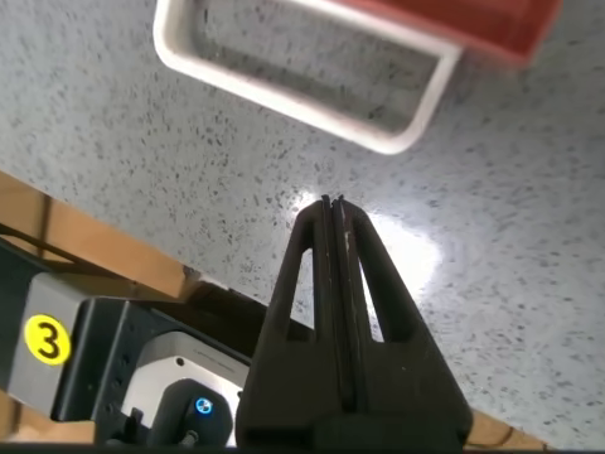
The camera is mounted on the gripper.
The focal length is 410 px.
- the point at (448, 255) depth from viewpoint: 235 mm.
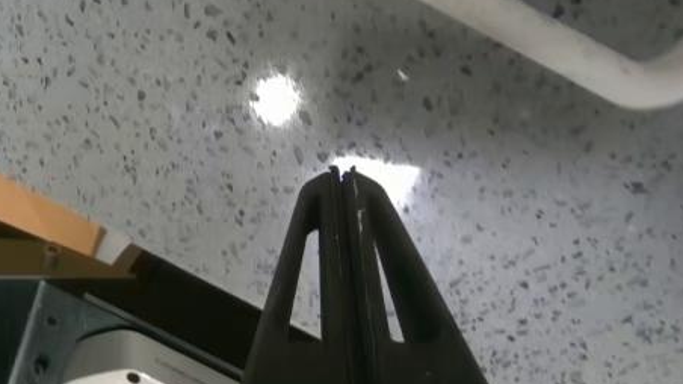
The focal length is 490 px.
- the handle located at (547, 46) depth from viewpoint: 114 mm.
